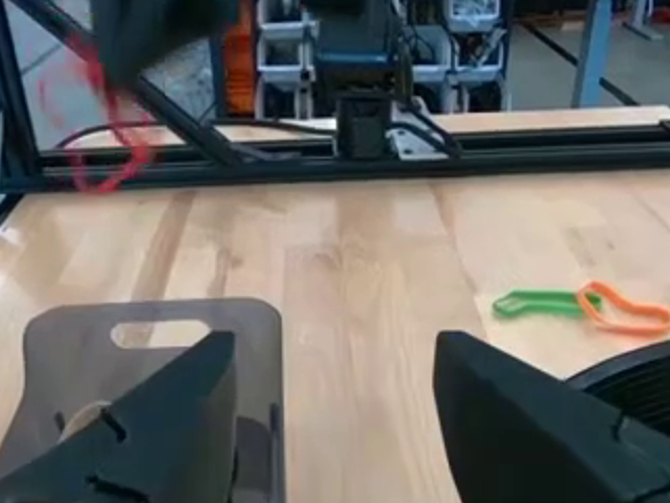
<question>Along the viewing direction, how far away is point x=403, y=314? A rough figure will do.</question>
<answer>50 centimeters.</answer>
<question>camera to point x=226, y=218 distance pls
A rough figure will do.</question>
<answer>63 centimeters.</answer>
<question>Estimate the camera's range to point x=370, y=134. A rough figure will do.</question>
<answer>68 centimeters.</answer>
